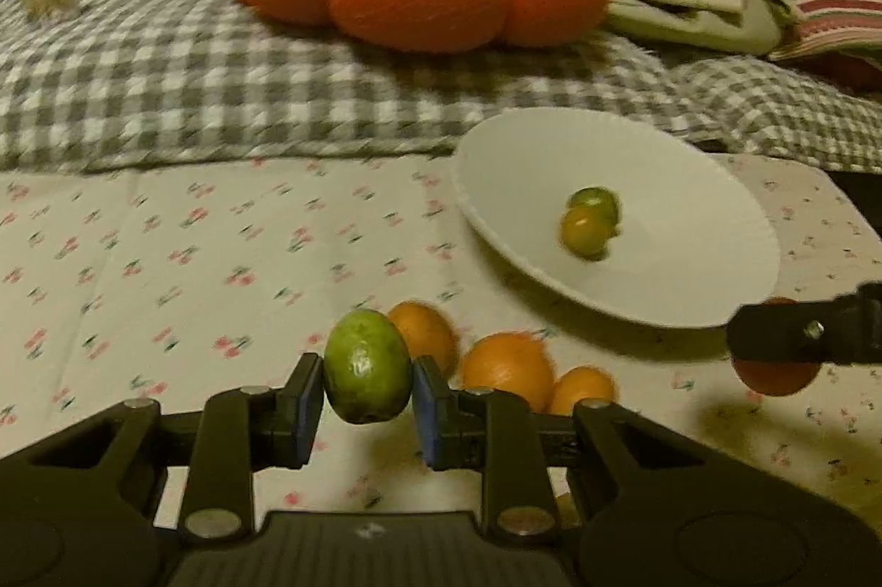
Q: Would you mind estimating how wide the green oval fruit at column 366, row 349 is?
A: 2.4 cm.
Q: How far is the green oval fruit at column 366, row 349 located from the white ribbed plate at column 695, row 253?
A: 25.4 cm.
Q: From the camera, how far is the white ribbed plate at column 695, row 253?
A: 29.1 cm.
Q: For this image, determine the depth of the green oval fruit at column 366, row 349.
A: 14.5 cm.
